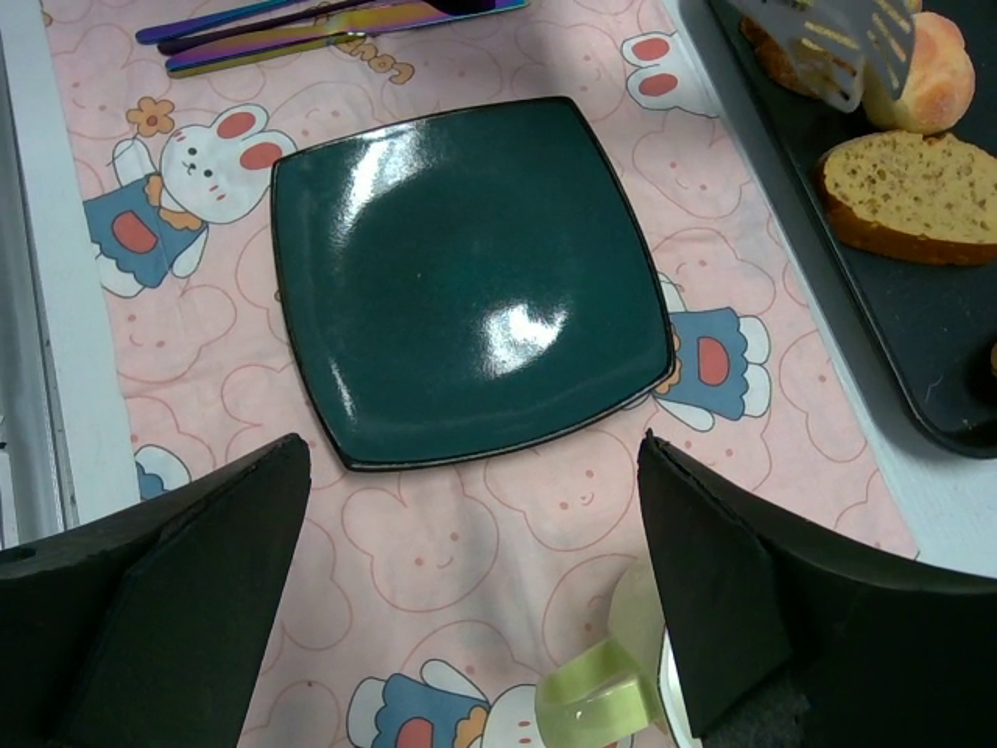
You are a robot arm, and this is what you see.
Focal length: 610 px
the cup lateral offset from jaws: Right 0.044 meters.
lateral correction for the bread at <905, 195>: Right 0.227 meters.
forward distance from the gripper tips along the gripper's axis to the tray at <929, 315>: 0.161 meters.
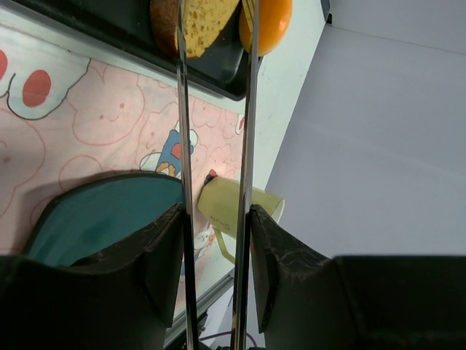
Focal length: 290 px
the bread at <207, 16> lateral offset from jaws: Left 0.013 meters.
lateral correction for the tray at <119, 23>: Left 0.071 meters.
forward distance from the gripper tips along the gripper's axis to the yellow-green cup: 0.152 meters.
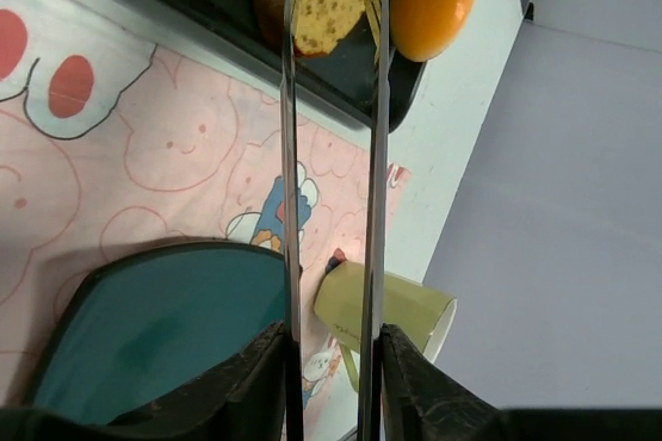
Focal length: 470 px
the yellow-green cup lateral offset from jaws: Right 0.062 meters.
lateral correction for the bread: Left 0.007 meters.
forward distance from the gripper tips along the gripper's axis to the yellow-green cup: 0.139 meters.
